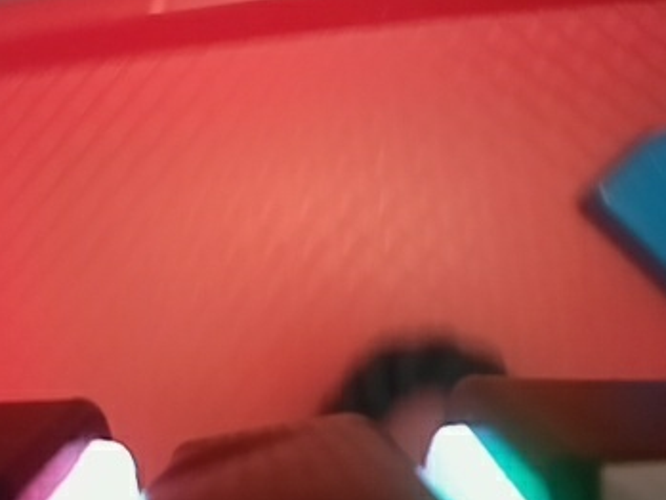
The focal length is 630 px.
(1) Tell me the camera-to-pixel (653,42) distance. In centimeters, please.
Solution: Roughly 19.6cm.
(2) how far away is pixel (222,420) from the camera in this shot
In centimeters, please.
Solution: Roughly 19.1cm.
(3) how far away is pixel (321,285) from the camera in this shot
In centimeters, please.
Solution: Roughly 19.3cm.
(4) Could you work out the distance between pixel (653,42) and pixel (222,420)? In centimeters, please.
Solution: Roughly 17.5cm.
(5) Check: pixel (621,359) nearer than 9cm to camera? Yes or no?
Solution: No.
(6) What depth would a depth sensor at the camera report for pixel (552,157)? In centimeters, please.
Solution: Roughly 19.5cm.
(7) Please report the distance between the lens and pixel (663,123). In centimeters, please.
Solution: Roughly 19.5cm.
